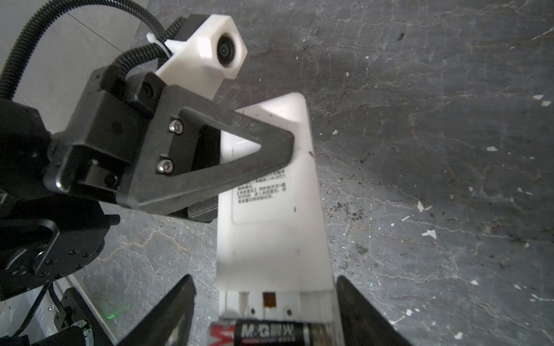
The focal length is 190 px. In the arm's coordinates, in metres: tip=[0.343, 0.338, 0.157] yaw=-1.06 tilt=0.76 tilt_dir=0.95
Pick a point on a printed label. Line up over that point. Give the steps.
Printed label: pixel (260, 192)
Where the gripper would land: (263, 284)
Error right in the picture ≈ 0.004 m
Error up in the picture ≈ 0.041 m
Picture right, in the arm's axes = (cos(yaw), sin(yaw)) = (cos(-1.06), sin(-1.06)) = (0.489, -0.872)
Picture up, in the arm's axes = (-sin(yaw), cos(yaw)) = (0.872, 0.489)
Move = error right · picture right + error up · picture up = 0.004 · (0.489, -0.872) + 0.041 · (0.872, 0.489) = (0.038, 0.017) m
Target = tip + move = (0.343, 0.338) + (0.038, 0.017) = (0.381, 0.355) m
Length of the move = √(0.038² + 0.017²) = 0.042 m
Lined up before the move (within 0.02 m)? 0.042 ≥ 0.02, so no
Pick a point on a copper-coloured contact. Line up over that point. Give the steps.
Copper-coloured contact: pixel (268, 299)
Where the gripper would land: (263, 284)
Error right in the picture ≈ 0.008 m
Error up in the picture ≈ -0.001 m
Picture right, in the arm's axes = (cos(yaw), sin(yaw)) = (cos(-1.06), sin(-1.06)) = (0.489, -0.872)
Picture up, in the arm's axes = (-sin(yaw), cos(yaw)) = (0.872, 0.489)
Move = error right · picture right + error up · picture up = 0.008 · (0.489, -0.872) + (-0.001) · (0.872, 0.489) = (0.003, -0.007) m
Target = tip + move = (0.343, 0.338) + (0.003, -0.007) = (0.346, 0.331) m
Length of the move = √(0.003² + (-0.007)²) = 0.008 m
Lined up before the move (within 0.02 m)? 0.008 < 0.02, so yes
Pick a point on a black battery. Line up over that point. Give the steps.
Black battery: pixel (270, 332)
Where the gripper would land: (263, 284)
Error right in the picture ≈ 0.009 m
Error up in the picture ≈ -0.011 m
Picture right, in the arm's axes = (cos(yaw), sin(yaw)) = (cos(-1.06), sin(-1.06)) = (0.489, -0.872)
Picture up, in the arm's axes = (-sin(yaw), cos(yaw)) = (0.872, 0.489)
Move = error right · picture right + error up · picture up = 0.009 · (0.489, -0.872) + (-0.011) · (0.872, 0.489) = (-0.005, -0.013) m
Target = tip + move = (0.343, 0.338) + (-0.005, -0.013) = (0.338, 0.325) m
Length of the move = √((-0.005)² + (-0.013)²) = 0.014 m
Lined up before the move (within 0.02 m)? 0.014 < 0.02, so yes
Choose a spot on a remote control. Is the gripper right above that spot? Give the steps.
Remote control: pixel (270, 239)
Where the gripper would land: (263, 284)
Error right in the picture ≈ 0.009 m
Error up in the picture ≈ 0.022 m
Picture right, in the arm's axes = (cos(yaw), sin(yaw)) = (cos(-1.06), sin(-1.06)) = (0.489, -0.872)
Picture up, in the arm's axes = (-sin(yaw), cos(yaw)) = (0.872, 0.489)
Move = error right · picture right + error up · picture up = 0.009 · (0.489, -0.872) + 0.022 · (0.872, 0.489) = (0.024, 0.003) m
Target = tip + move = (0.343, 0.338) + (0.024, 0.003) = (0.367, 0.341) m
Length of the move = √(0.024² + 0.003²) = 0.024 m
Lined up (within 0.02 m)? 0.024 ≥ 0.02, so no
